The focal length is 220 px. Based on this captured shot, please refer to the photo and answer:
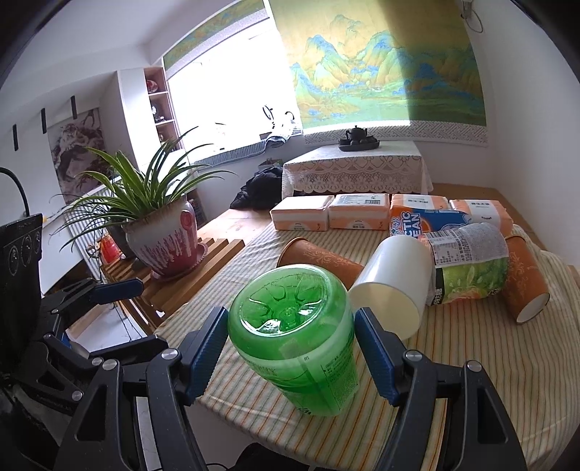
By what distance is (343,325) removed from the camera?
3.73 inches

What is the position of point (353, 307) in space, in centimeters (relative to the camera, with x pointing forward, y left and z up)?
(19.7, -5.8, -5.1)

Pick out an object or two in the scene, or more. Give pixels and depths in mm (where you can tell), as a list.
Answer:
- white cup (395, 283): 163 mm
- labelled bottle (468, 265): 164 mm
- green translucent plastic cup (297, 337): 87 mm
- striped tablecloth (489, 370)

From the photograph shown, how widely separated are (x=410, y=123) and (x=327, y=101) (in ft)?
2.070

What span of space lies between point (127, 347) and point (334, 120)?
5.840ft

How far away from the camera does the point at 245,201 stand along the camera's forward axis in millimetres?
1630

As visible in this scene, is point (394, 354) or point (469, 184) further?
point (469, 184)

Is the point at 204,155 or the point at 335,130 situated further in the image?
the point at 204,155

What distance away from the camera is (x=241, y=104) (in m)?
2.052

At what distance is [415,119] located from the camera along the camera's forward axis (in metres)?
1.194

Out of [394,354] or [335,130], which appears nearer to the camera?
[394,354]

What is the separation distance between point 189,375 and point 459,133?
5.947 ft

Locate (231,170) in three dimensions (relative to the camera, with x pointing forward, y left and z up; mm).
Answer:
(2155, 619, 835)

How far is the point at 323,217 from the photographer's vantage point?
40.3 centimetres

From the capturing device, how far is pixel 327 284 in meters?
0.108

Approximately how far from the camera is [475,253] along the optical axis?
162 millimetres

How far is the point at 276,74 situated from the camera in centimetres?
166.1

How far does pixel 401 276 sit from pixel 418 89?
5.358ft
